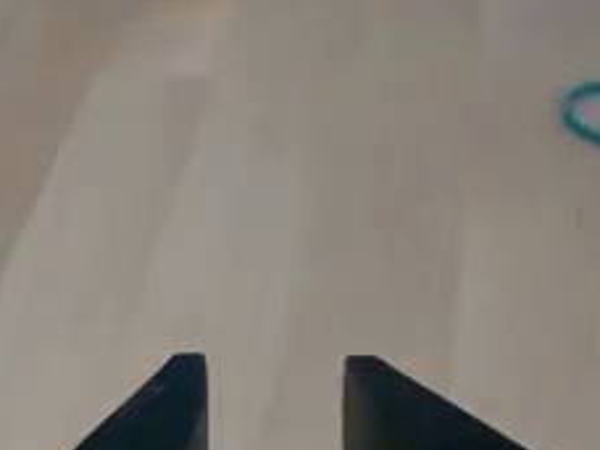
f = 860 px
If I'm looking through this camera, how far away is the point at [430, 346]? 24.9 cm
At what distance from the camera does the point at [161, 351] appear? 24.7 cm
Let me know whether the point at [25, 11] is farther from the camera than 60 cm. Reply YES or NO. NO
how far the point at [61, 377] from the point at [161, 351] 3.0 cm
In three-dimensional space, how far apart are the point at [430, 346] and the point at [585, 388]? 4.2 cm
